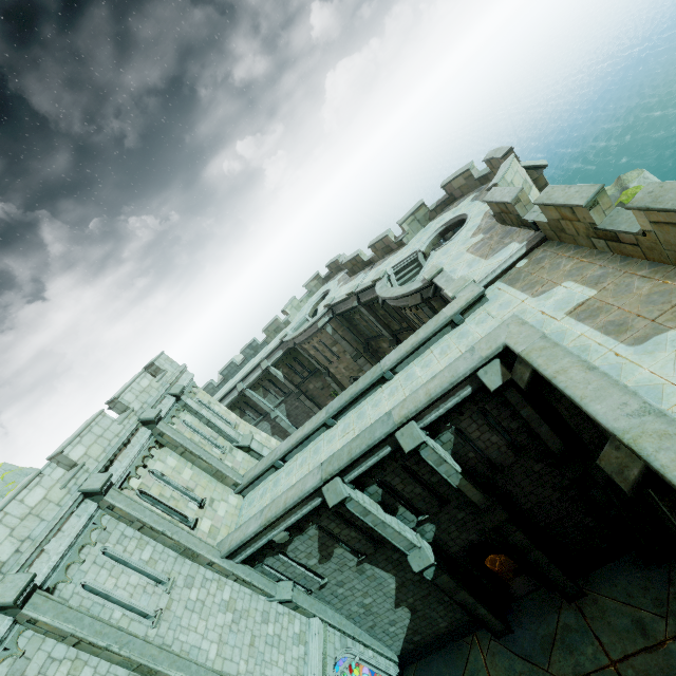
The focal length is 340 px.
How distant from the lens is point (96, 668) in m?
8.64

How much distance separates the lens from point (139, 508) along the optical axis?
1151cm

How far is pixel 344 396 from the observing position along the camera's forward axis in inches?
557

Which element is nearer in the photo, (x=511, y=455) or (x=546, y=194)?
(x=546, y=194)

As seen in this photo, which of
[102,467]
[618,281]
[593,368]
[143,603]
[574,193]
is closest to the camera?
[593,368]

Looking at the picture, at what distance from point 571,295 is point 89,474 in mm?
16139

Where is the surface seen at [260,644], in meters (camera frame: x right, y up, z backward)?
(-2.71, -10.70, -11.78)

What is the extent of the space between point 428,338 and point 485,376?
353 centimetres

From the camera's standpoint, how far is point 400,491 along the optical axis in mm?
11953

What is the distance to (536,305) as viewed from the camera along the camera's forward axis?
34.1 ft

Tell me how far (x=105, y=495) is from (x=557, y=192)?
55.9 feet

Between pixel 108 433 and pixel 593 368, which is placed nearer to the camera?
pixel 593 368

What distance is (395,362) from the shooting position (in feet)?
43.3

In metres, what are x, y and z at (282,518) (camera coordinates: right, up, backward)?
(-1.97, -6.39, -11.99)

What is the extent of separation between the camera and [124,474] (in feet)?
40.6

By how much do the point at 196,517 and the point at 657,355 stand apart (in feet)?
50.5

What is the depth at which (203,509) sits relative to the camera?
14.0 meters

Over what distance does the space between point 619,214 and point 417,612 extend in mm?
16300

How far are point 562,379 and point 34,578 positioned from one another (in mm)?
13179

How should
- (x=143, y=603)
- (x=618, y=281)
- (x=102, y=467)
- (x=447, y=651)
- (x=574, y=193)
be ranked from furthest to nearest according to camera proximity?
(x=447, y=651) → (x=102, y=467) → (x=143, y=603) → (x=574, y=193) → (x=618, y=281)

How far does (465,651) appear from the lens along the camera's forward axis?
46.2 ft

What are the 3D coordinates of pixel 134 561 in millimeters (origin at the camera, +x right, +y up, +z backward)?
(-6518, -7162, -10836)

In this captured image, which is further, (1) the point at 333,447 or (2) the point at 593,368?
(1) the point at 333,447
